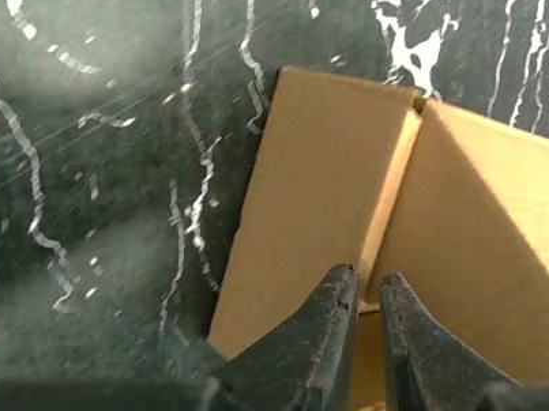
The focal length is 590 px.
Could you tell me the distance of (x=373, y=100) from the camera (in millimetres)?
151

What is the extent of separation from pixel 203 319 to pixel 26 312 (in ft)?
0.183

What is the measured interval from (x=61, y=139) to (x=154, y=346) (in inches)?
2.84

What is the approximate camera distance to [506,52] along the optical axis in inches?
10.05

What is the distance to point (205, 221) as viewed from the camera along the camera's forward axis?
18.1 centimetres

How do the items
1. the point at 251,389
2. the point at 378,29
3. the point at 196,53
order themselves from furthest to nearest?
the point at 378,29 → the point at 196,53 → the point at 251,389

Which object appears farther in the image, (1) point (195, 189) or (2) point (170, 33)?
(1) point (195, 189)

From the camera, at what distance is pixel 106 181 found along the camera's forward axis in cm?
15.6

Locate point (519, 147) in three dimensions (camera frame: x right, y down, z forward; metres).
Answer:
(0.075, -0.018, 0.172)

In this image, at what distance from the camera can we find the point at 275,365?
0.085 meters

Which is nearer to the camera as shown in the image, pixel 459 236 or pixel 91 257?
pixel 459 236

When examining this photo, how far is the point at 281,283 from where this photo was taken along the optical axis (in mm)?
173

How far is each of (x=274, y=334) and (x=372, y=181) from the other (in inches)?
2.49

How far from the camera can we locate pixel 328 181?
0.161 metres

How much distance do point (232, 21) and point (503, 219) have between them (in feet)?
0.290

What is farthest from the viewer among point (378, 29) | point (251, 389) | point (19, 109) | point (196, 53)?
point (378, 29)

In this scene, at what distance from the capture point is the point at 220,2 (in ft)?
0.516

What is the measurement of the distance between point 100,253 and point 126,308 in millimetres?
20

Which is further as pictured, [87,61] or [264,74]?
[264,74]

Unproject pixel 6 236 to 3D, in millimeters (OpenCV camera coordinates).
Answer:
(-60, 7, 146)

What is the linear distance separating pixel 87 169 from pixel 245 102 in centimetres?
4.8

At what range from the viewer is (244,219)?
186 mm

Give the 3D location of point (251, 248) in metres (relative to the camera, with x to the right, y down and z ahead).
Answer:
(-0.006, 0.013, 0.183)
